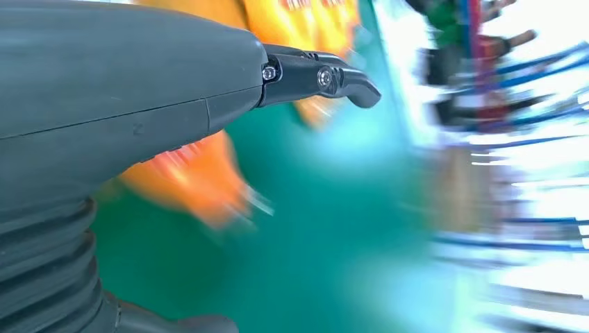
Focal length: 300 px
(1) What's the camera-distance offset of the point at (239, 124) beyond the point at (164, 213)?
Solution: roughly 0.082m
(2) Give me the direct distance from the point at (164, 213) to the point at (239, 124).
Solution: roughly 0.133m
